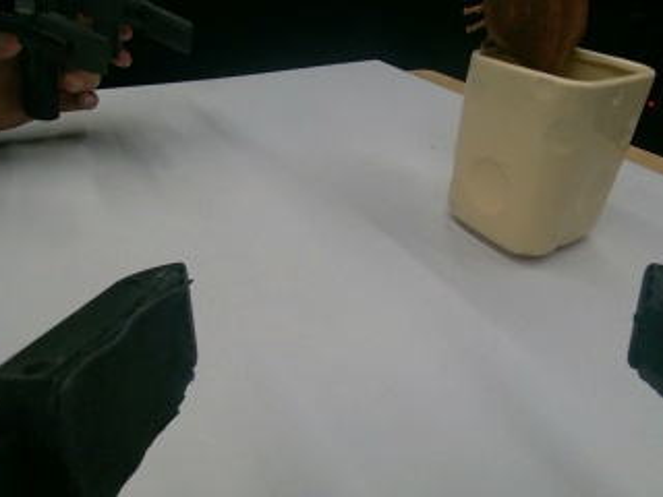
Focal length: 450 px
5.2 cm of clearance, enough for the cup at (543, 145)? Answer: No.
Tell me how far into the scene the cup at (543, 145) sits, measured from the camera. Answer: 232 mm.
